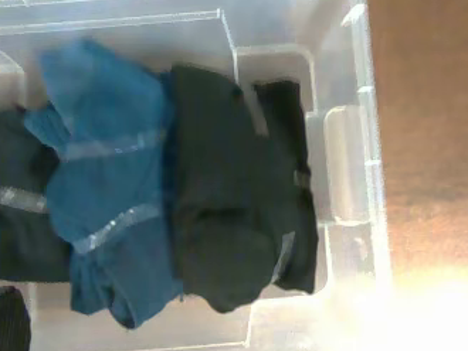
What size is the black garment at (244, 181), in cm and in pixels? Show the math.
Actual size: about 16.2 cm
Edge pixels: (244, 97), (246, 302)
Size in the image = sqrt((246 - 244)^2 + (302 - 97)^2) = 205 px
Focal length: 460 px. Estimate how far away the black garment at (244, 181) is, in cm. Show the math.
Distance from the camera = focal length * actual size / size in the image = 460 * 16.2 / 205 = 36.4 cm
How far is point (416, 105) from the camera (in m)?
0.454
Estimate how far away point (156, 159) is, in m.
0.379
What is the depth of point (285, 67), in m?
0.453
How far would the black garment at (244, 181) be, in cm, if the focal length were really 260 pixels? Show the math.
Distance from the camera = focal length * actual size / size in the image = 260 * 16.2 / 205 = 20.5 cm
